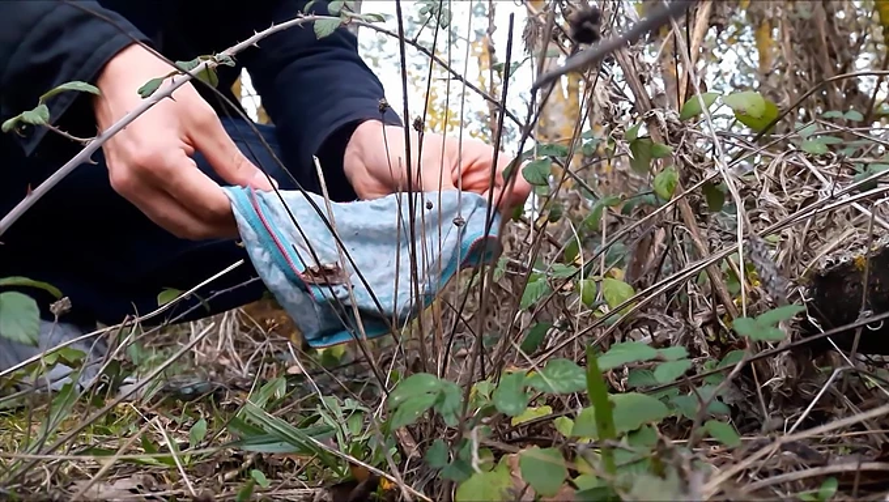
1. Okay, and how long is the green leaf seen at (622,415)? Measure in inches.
2.2 in
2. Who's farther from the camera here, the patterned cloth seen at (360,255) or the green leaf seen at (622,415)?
the patterned cloth
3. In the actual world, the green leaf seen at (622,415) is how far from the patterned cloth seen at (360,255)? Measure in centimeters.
37.2 cm
